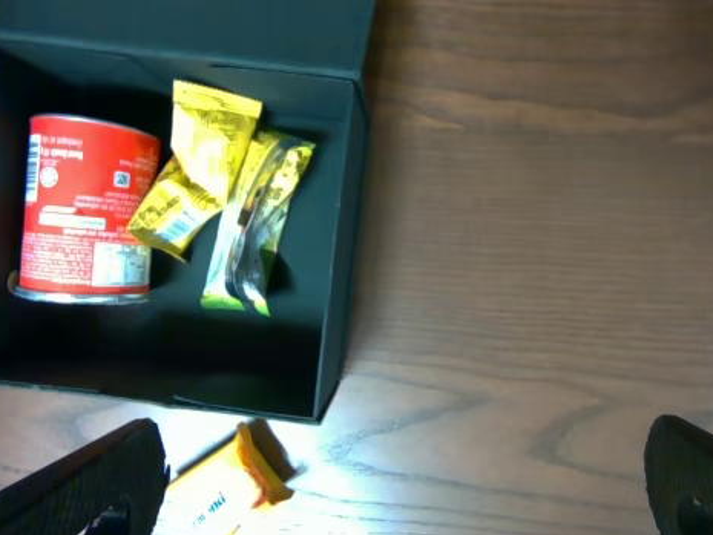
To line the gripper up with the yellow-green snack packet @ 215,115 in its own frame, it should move 4.2in left and 1.4in up.
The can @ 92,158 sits 10.1in from the gripper's fingertips.
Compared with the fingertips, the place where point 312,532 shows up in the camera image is lower.
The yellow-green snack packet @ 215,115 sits 10.0in from the gripper's fingertips.
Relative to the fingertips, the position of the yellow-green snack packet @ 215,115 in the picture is higher.
